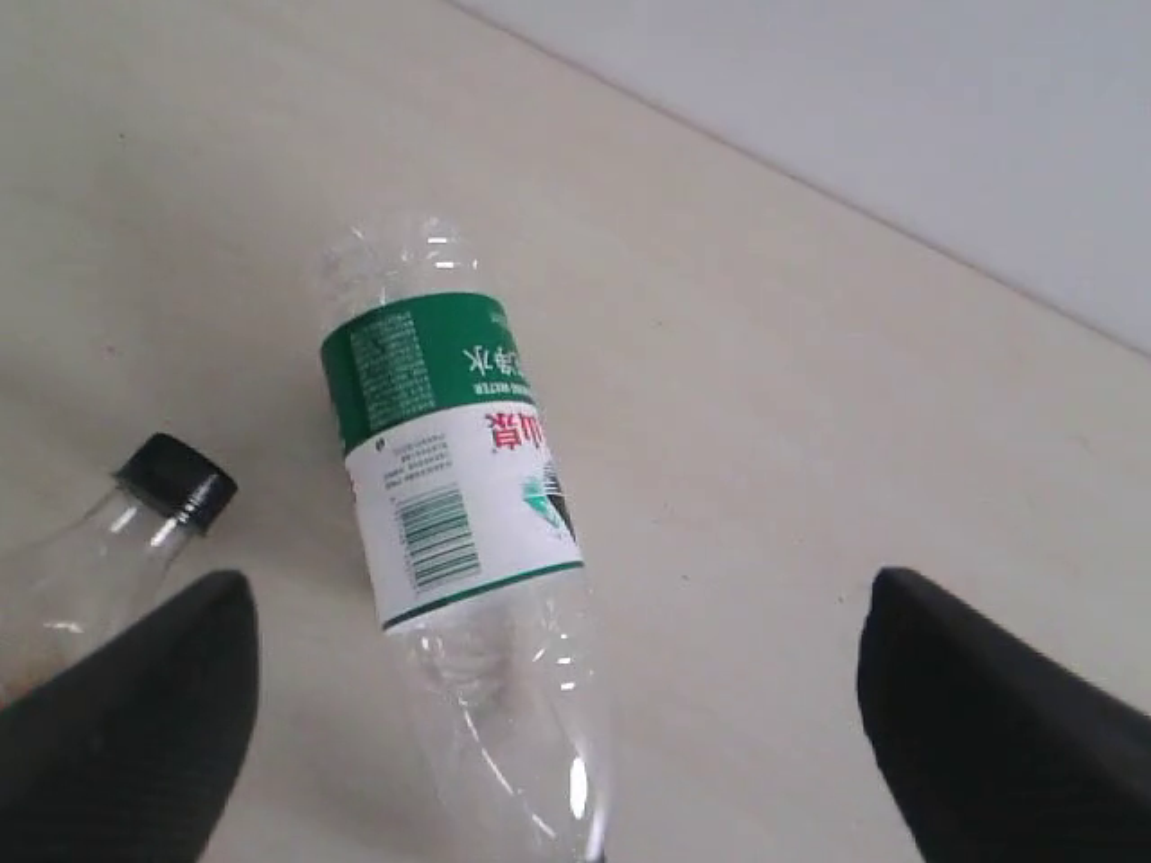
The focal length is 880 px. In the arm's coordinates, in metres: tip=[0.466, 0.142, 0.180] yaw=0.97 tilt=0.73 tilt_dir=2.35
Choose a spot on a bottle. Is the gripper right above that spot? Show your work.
Bottle: pixel (461, 507)
Spot straight below the gripper: (461, 686)
Offset right in the image ≈ -0.008 m
Offset up in the image ≈ 0.043 m
Image right, in the arm's axes = (cos(yaw), sin(yaw)) = (cos(0.97), sin(0.97)) = (0.565, 0.825)
Image up, in the arm's axes = (-sin(yaw), cos(yaw)) = (-0.825, 0.565)
Move = offset right × image right + offset up × image up = -0.008 × (0.565, 0.825) + 0.043 × (-0.825, 0.565) = (-0.040, 0.018) m
Goal = tip + move = (0.466, 0.142) + (-0.040, 0.018) = (0.426, 0.160) m
Distance to move = √((-0.040)² + 0.018²) = 0.044 m
Lined up (within 0.02 m)? 0.044 ≥ 0.02, so no
